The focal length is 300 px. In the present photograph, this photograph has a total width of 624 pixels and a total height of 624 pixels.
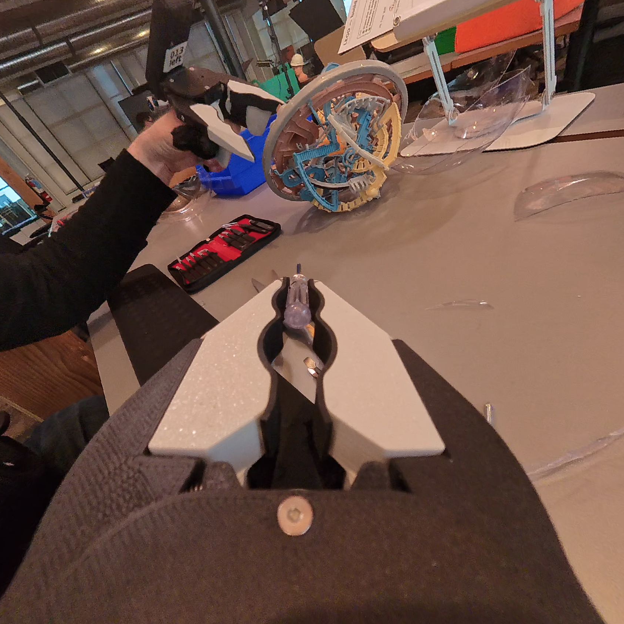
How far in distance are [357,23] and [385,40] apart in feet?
0.293

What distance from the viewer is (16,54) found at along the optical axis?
4.607 metres

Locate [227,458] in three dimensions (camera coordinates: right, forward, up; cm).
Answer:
(-1.9, 6.4, -3.2)

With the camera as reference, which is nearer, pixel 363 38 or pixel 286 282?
pixel 286 282

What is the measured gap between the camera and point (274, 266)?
1.348 ft

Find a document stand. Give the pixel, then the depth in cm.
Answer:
[543,109], 44.5 cm

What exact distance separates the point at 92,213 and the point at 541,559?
0.547 m

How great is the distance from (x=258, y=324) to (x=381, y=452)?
55 millimetres

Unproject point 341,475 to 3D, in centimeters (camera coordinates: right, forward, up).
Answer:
(1.5, 16.6, -9.0)

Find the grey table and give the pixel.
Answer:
[443,263]

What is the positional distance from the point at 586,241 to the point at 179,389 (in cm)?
31.7

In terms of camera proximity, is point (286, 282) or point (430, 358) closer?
point (286, 282)

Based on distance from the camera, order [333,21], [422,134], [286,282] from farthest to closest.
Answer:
[333,21]
[422,134]
[286,282]

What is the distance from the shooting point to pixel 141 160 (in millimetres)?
416

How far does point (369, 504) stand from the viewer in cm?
5.2

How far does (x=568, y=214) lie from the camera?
28.0 cm

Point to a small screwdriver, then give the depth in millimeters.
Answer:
(297, 301), 123 millimeters

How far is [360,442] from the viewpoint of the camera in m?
0.067

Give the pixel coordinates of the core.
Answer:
[336, 140]

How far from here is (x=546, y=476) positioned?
152mm

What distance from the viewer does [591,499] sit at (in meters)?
0.141

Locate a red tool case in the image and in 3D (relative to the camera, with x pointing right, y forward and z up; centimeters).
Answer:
[224, 251], at (-15.1, 49.7, 10.2)
